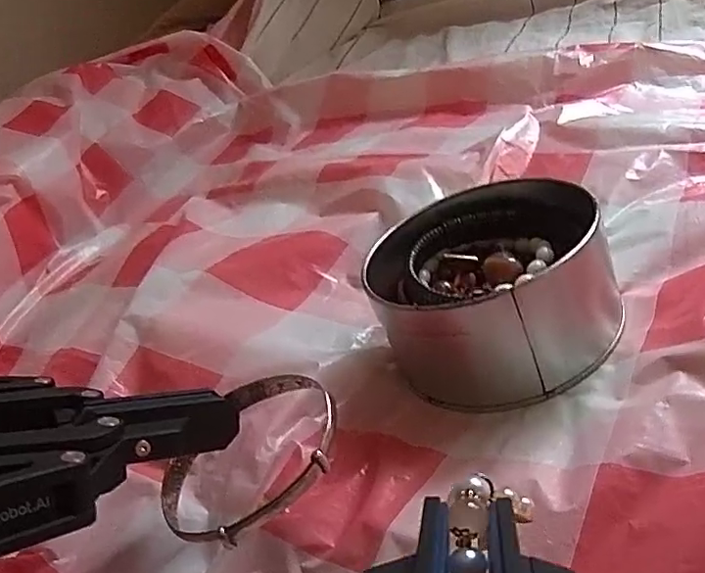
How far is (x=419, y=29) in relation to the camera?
74.7cm

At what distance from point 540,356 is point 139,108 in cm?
54.0

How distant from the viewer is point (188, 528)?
8.14 inches

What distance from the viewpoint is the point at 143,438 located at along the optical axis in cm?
17.4

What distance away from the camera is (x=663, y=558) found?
130 millimetres

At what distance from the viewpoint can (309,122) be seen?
56.3 centimetres

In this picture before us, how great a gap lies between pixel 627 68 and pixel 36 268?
0.503 m

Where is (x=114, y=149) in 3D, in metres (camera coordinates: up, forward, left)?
(0.139, 0.557, 0.239)

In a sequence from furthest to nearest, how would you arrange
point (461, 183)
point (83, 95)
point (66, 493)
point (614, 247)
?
1. point (83, 95)
2. point (461, 183)
3. point (614, 247)
4. point (66, 493)

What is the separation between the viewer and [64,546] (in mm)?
216

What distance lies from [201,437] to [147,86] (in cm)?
53.8

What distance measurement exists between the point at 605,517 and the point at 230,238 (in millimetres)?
269

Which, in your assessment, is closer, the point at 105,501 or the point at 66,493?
the point at 66,493

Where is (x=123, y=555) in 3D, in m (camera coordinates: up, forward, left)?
(-0.098, 0.205, 0.093)

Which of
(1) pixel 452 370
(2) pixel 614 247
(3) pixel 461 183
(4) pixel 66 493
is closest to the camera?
(4) pixel 66 493

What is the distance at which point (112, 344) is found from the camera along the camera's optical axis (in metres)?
0.286

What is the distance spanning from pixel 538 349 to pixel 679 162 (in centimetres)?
17.0

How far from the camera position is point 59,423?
0.183 metres

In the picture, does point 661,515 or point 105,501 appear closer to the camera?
point 661,515

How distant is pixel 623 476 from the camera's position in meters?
0.157

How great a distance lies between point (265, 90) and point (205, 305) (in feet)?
1.294

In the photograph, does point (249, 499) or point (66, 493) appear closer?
point (66, 493)

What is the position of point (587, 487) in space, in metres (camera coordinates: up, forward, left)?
(-0.058, 0.159, -0.067)
